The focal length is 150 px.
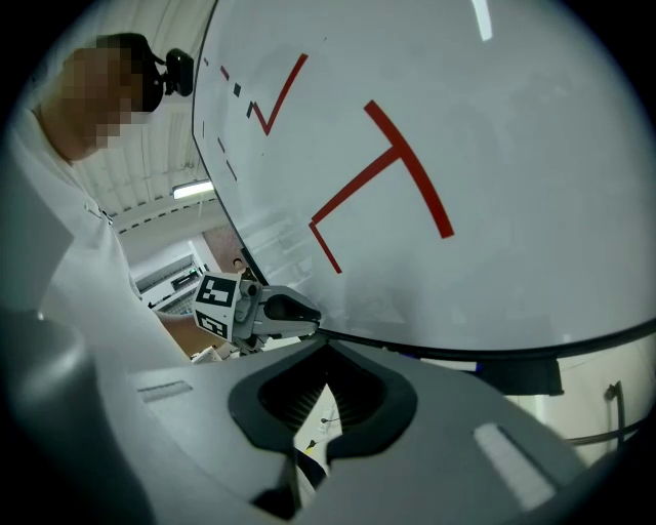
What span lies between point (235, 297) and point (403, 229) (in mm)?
234

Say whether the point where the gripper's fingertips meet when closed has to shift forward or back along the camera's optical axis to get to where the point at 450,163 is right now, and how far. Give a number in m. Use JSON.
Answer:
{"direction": "back", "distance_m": 0.029}

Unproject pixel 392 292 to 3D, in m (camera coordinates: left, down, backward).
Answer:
(-0.072, 0.035, -0.170)

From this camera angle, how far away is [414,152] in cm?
9.0

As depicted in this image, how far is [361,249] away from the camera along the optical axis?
6.69 inches

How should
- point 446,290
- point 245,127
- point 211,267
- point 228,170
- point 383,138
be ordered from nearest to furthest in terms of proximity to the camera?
point 383,138 → point 446,290 → point 245,127 → point 228,170 → point 211,267

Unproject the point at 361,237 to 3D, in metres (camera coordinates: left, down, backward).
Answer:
(-0.034, -0.026, -0.162)

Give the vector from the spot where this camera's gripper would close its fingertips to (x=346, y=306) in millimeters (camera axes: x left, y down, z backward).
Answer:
(-35, 19, -140)

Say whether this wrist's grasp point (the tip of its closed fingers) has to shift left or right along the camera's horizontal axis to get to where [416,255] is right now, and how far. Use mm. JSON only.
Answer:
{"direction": "right", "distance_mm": 86}

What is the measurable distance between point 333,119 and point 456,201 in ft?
0.409

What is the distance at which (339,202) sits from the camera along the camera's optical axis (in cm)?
15.7

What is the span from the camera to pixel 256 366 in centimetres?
6.2

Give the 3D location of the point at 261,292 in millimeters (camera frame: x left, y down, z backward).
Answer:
(119, 54, -257)

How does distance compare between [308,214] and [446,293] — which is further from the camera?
[308,214]

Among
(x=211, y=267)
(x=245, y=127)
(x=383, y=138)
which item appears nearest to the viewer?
(x=383, y=138)

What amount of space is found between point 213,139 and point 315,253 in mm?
437

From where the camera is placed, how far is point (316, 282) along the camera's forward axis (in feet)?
0.904

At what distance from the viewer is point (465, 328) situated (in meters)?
0.122

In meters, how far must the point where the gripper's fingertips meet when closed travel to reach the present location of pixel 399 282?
0.101

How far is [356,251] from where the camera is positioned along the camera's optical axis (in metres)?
0.177

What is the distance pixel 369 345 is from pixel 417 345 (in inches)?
3.41

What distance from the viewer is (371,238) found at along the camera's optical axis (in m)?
0.154

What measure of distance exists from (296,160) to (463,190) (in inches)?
6.77

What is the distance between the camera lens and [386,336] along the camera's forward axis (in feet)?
0.710

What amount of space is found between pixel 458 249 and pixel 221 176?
1.752 feet

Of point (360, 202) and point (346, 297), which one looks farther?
point (346, 297)

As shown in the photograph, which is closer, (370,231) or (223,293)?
(370,231)
